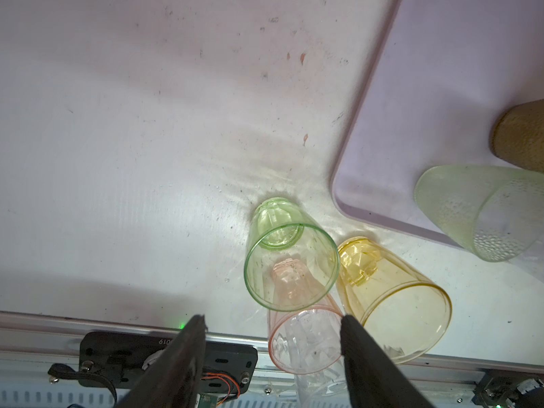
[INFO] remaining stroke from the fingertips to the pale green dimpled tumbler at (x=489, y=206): 0.09m
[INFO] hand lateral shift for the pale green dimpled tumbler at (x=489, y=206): 0.16m to the right
